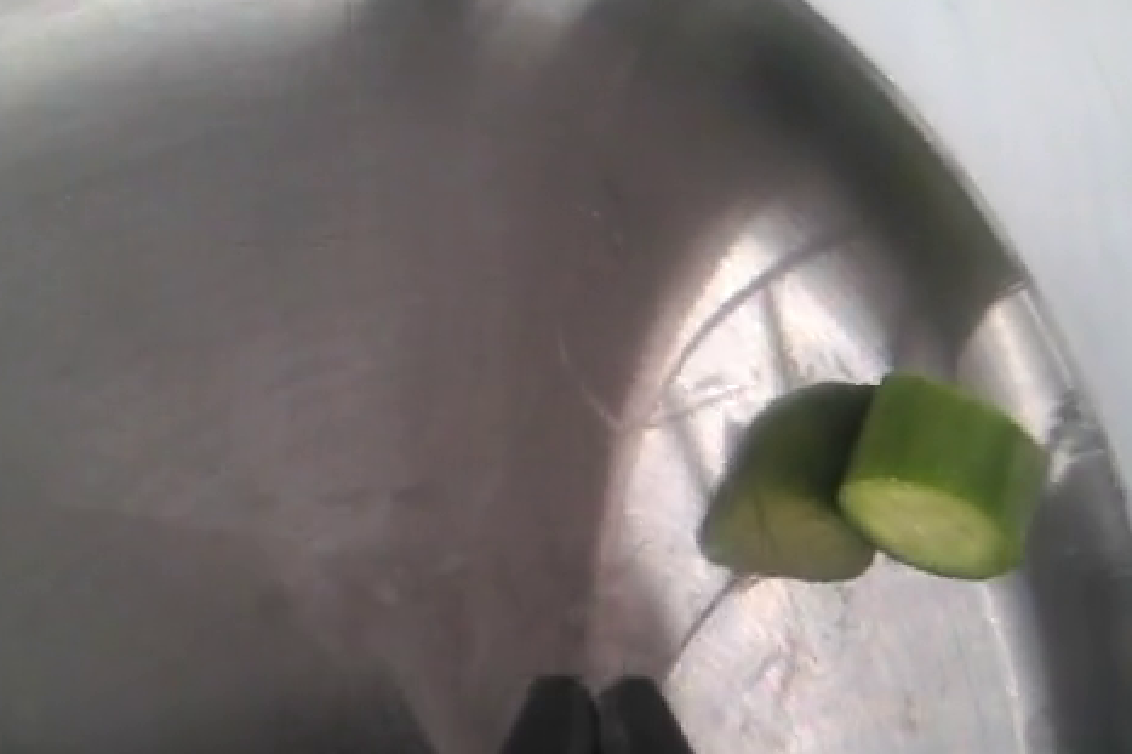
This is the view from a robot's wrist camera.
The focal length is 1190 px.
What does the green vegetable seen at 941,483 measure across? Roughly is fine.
Around 27 millimeters across.
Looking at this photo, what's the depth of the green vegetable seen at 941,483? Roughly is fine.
About 173 millimeters.
